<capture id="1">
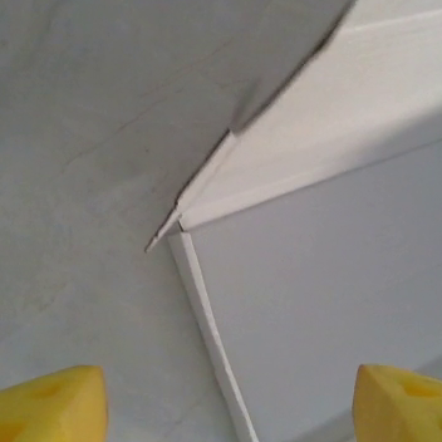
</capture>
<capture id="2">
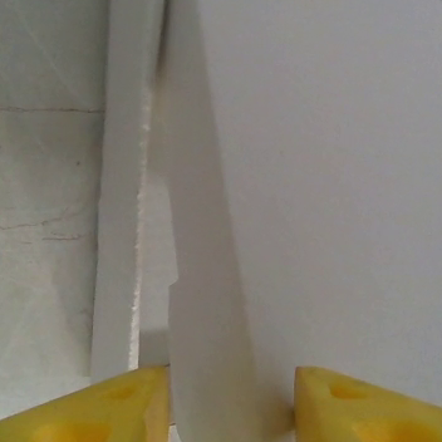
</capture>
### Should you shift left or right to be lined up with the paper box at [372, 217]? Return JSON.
{"estimate": "right"}

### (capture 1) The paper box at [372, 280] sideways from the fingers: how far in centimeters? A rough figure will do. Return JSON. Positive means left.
{"left_cm": -8}

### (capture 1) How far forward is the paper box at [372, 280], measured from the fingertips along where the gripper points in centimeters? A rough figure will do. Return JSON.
{"estimate_cm": 15}

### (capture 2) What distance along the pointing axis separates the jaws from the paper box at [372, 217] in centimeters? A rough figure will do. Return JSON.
{"estimate_cm": 5}

